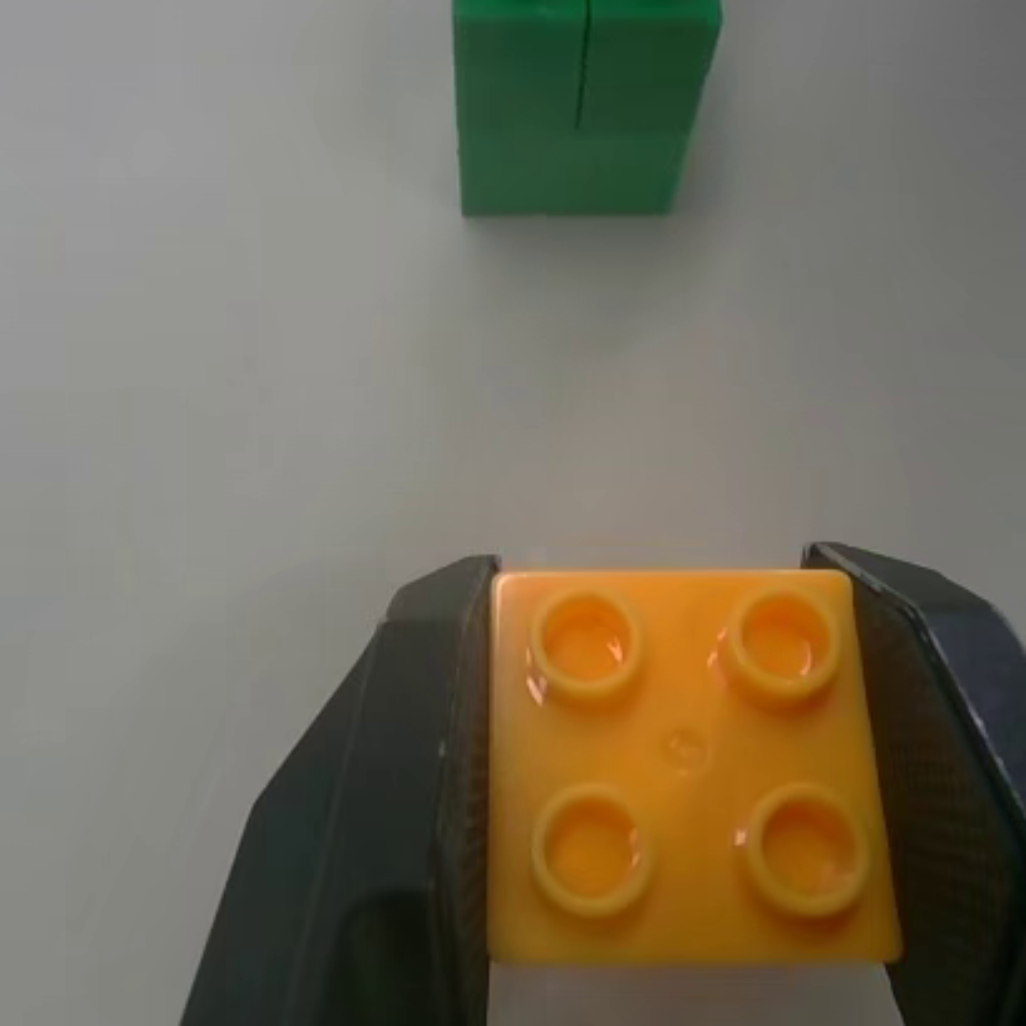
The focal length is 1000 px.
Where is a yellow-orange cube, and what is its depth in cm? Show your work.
Pixel: (693, 768)
Edge pixels: (693, 570), (693, 962)
Span in the image = 962 − 570 = 392 px
Actual span ≈ 3.1 cm
Depth = focal length × actual span / span in the image = 1000 × 3.1 / 392 = 7.9 cm
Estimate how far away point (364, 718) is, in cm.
6.8
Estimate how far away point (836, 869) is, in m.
0.08
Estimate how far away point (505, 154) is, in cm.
13.2
